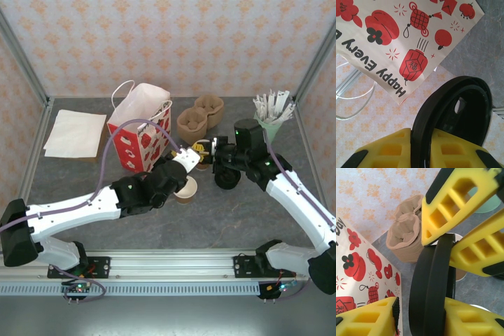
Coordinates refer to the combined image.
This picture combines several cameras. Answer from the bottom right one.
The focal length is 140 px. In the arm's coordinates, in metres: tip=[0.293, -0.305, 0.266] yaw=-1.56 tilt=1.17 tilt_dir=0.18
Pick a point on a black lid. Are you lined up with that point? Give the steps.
Black lid: at (431, 283)
Where the gripper would land if lowered vertically: (417, 303)
Error right in the image: about 0.019 m
Error up in the image: about -0.002 m
Image right, in the arm's axes = (cos(yaw), sin(yaw)) = (cos(-1.56), sin(-1.56)) = (0.011, -1.000)
Image up, in the arm's axes = (-sin(yaw), cos(yaw)) = (1.000, 0.011)
Move = error right * image right + error up * image up = 0.019 * (0.011, -1.000) + (-0.002) * (1.000, 0.011) = (-0.002, -0.019) m
Goal = tip + move = (0.293, -0.305) + (-0.002, -0.019) = (0.291, -0.324) m
Length of the move = sqrt((-0.002)^2 + (-0.019)^2) = 0.019 m
Lined up (within 0.02 m)? 0.019 < 0.02, so yes
